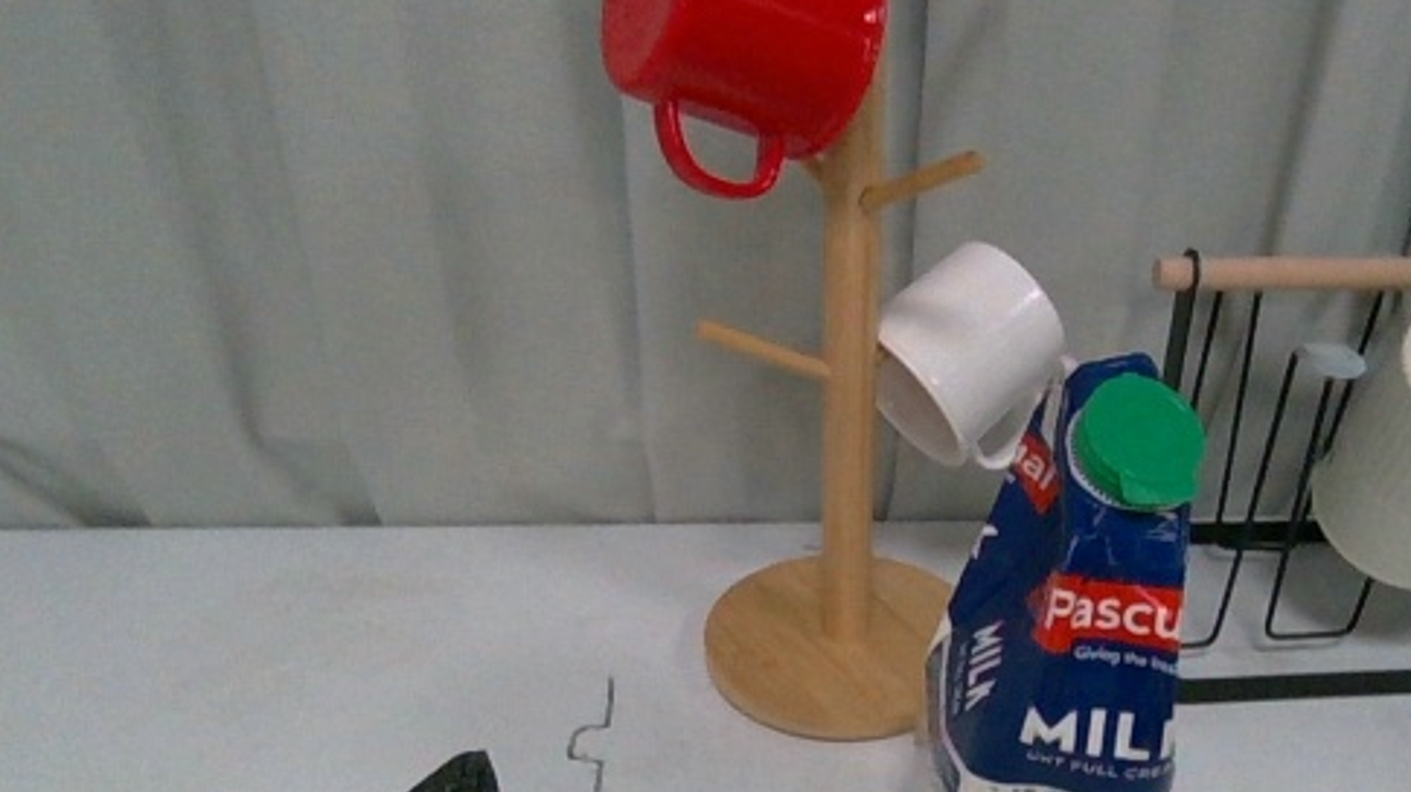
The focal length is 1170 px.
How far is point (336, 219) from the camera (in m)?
0.492
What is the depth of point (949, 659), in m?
0.358
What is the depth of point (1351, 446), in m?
0.468
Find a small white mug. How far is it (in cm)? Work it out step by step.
Position in the image: (964, 356)
Edges: (912, 444), (1017, 264)
Size in the image = √((1017 − 912)² + (444 − 264)²) = 208 px
True size ≈ 8.7 cm
Depth = focal length × true size / size in the image = 1170 × 8.7 / 208 = 48.9 cm
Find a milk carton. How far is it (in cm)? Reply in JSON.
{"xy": [1057, 711], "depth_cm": 28.9}
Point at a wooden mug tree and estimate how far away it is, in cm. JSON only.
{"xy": [842, 388], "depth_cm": 45.4}
